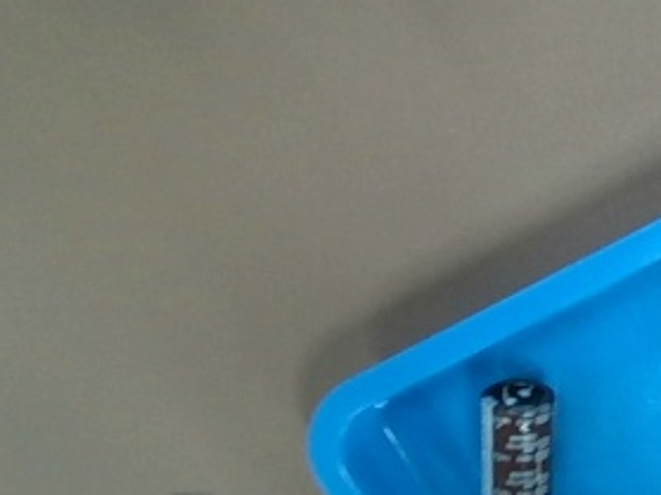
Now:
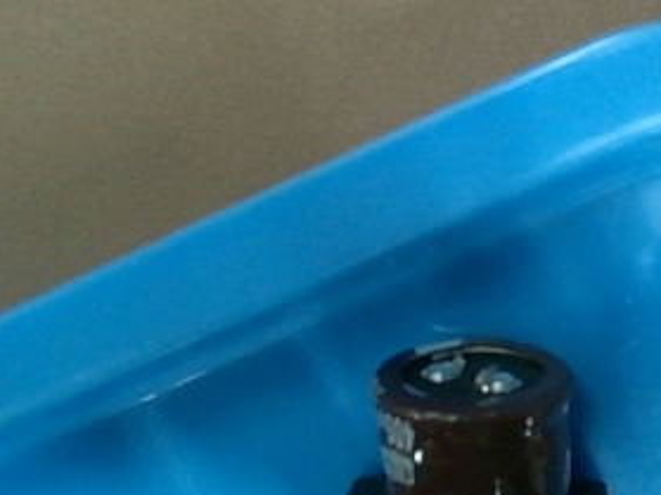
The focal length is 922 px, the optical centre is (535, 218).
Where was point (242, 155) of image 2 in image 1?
[639, 191]
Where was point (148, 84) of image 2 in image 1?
[601, 166]
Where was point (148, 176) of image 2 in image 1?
[600, 202]
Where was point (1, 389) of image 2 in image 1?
[582, 286]
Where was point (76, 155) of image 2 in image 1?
[571, 196]
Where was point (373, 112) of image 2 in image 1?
out of view
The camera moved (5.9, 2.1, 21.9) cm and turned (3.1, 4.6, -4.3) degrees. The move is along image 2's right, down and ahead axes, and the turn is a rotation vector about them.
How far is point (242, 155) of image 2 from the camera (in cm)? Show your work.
Same point in image 1: (639, 191)
Lens distortion: small
Without the rotation = (639, 191) rotated by (-3.1, -4.6, 4.3) degrees = (564, 246)
Shift in x = 564 - 242 = 322 px
Pixels from centre = 564 - 535 = 29 px
Depth = (focal length × move right - pixels from centre × move ahead) / shift = (922 × 5.9 - 29 × 21.9) / 322 = (5439.8 - 635.1) / 322 = 4804.7 / 322 = 14.9 cm
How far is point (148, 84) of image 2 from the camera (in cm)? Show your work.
Same point in image 1: (601, 166)
Lens distortion: small
Without the rotation = (601, 166) rotated by (-3.1, -4.6, 4.3) degrees = (529, 218)
Shift in x = 529 - 148 = 381 px
Pixels from centre = 529 - 535 = -6 px
Depth = (focal length × move right - pixels from centre × move ahead) / shift = (922 × 5.9 - (-6) × 21.9) / 381 = (5439.8 - (-131.4)) / 381 = 5571.2 / 381 = 14.6 cm
